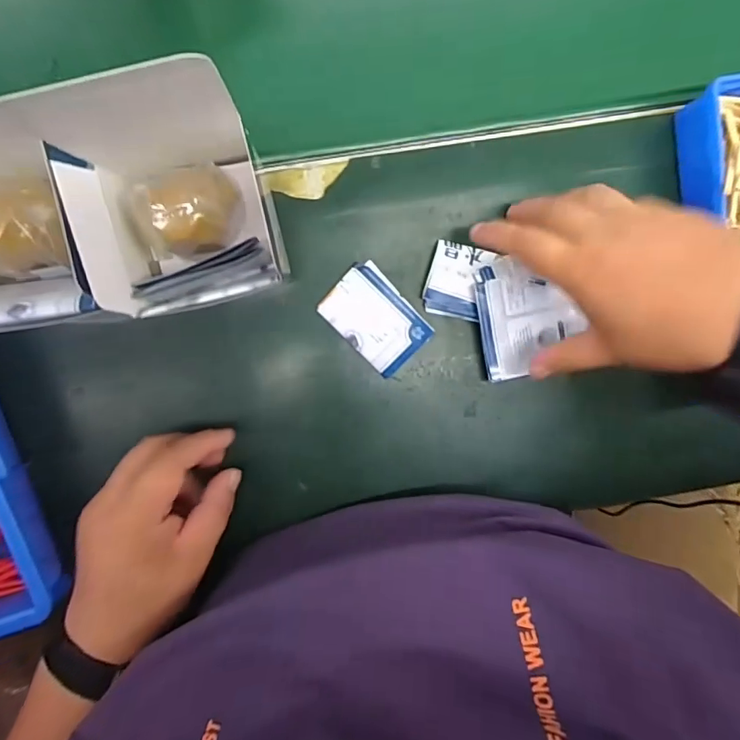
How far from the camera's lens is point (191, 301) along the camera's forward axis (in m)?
0.261

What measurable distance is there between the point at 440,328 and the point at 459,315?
0.018 m

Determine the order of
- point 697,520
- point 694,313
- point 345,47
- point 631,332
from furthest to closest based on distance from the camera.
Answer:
1. point 697,520
2. point 345,47
3. point 631,332
4. point 694,313

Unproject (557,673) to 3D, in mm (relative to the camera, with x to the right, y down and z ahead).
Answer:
(83, 135, 214)

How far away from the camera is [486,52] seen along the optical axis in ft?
1.366

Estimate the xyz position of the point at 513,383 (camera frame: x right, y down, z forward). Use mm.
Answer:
(113, 11, 378)

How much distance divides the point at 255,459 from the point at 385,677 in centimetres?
18.7

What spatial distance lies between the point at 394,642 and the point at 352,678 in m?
0.026

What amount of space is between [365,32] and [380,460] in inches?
13.73

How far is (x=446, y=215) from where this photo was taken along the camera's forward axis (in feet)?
1.179

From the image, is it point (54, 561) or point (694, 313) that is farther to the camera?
point (54, 561)

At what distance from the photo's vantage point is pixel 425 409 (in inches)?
15.09

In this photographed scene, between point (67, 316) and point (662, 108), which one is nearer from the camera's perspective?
point (67, 316)

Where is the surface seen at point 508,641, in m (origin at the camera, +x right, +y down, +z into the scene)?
(0.067, 0.130, 0.231)

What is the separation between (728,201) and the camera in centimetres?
33.5

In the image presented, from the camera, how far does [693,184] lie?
355mm

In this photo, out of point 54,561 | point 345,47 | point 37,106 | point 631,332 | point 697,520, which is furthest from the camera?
point 697,520

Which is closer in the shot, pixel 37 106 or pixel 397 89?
pixel 37 106

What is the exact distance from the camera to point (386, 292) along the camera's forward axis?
357 millimetres

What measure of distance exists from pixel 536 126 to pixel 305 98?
0.192 metres

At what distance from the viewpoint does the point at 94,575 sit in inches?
11.62

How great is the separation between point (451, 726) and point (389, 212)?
12.26 inches

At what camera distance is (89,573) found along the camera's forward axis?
0.296m
